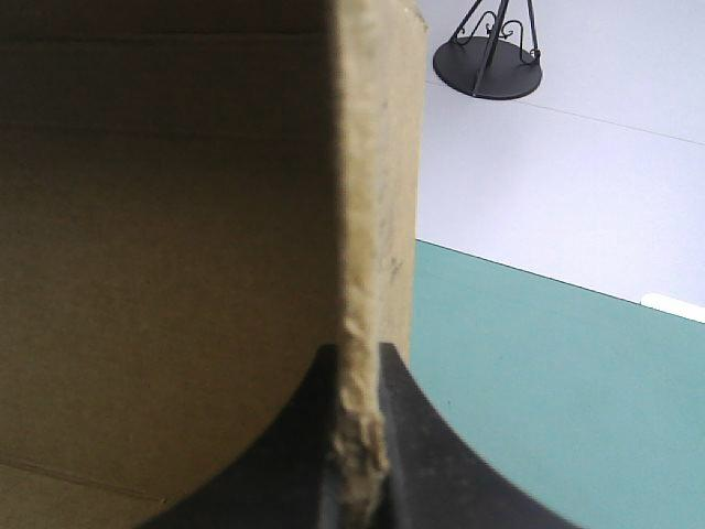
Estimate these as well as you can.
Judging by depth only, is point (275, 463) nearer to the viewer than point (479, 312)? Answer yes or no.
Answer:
yes
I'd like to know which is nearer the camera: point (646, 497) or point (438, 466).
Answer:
point (438, 466)
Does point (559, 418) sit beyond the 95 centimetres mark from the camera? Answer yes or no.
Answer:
no
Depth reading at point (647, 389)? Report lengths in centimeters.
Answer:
61.1 centimetres
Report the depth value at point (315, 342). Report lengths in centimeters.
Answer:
19.9 centimetres
